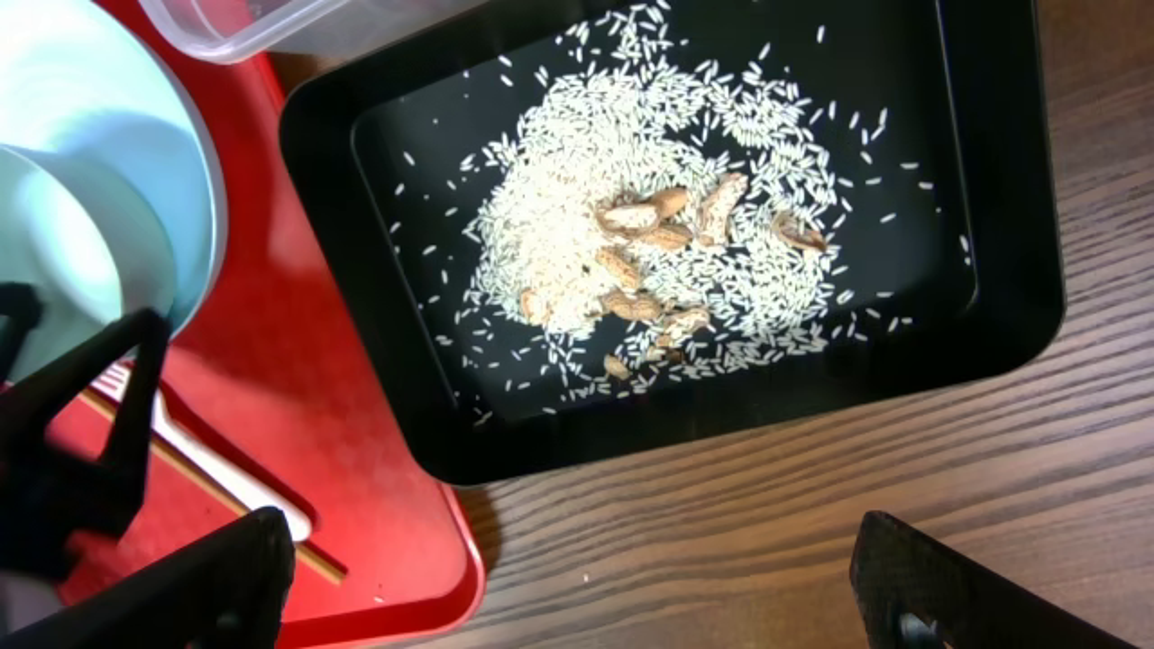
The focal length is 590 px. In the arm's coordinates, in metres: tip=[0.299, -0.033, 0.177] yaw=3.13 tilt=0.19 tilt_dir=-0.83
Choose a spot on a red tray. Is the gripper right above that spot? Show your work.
Red tray: at (271, 372)
Where the gripper would land: (624, 290)
Offset right in the image ≈ -0.189 m
Offset up in the image ≈ -0.055 m
Image right, in the arm's axes = (cos(yaw), sin(yaw)) = (cos(3.13), sin(3.13)) = (-1.000, 0.012)
Image up, in the arm's axes = (-sin(yaw), cos(yaw)) = (-0.012, -1.000)
Move = offset right × image right + offset up × image up = -0.189 × (-1.000, 0.012) + (-0.055) × (-0.012, -1.000) = (0.190, 0.053) m
Target = tip + move = (0.299, -0.033) + (0.190, 0.053) = (0.489, 0.020) m
Distance to move = √(0.190² + 0.053²) = 0.197 m
Lined up (within 0.02 m)? 0.197 ≥ 0.02, so no
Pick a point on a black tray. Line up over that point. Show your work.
Black tray: at (927, 60)
Where the gripper would land: (624, 290)
Offset right in the image ≈ 0.114 m
Offset up in the image ≈ 0.094 m
Image right, in the arm's axes = (cos(yaw), sin(yaw)) = (cos(3.13), sin(3.13)) = (-1.000, 0.012)
Image up, in the arm's axes = (-sin(yaw), cos(yaw)) = (-0.012, -1.000)
Move = offset right × image right + offset up × image up = 0.114 × (-1.000, 0.012) + 0.094 × (-0.012, -1.000) = (-0.115, -0.093) m
Target = tip + move = (0.299, -0.033) + (-0.115, -0.093) = (0.184, -0.126) m
Distance to move = √((-0.115)² + (-0.093)²) = 0.148 m
Lined up before the move (within 0.02 m)? 0.148 ≥ 0.02, so no
